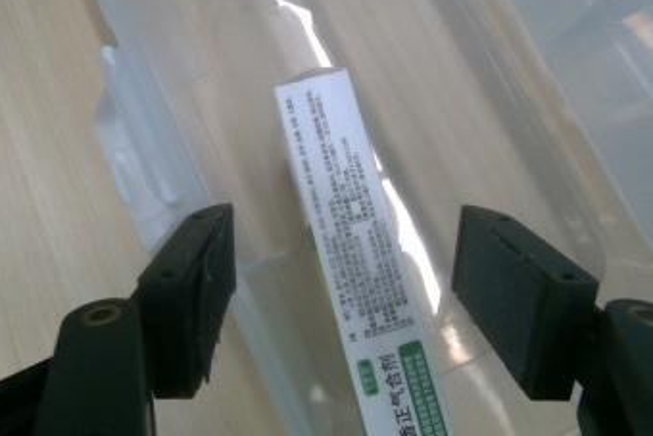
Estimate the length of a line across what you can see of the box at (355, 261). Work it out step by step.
Physical size ≈ 2.7 cm
Opposite edges: (322, 271), (400, 249)
Size in pixels = √((400 - 322)² + (271 - 249)²) = 81 px
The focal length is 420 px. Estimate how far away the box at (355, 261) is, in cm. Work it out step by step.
Distance = focal length · physical size / size in pixels = 420 · 2.7 / 81 = 14.0 cm
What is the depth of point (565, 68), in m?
0.250
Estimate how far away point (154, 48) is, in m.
0.251
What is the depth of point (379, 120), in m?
0.246
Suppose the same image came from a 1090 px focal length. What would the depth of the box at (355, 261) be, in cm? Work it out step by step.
Distance = focal length · physical size / size in pixels = 1090 · 2.7 / 81 = 36.3 cm
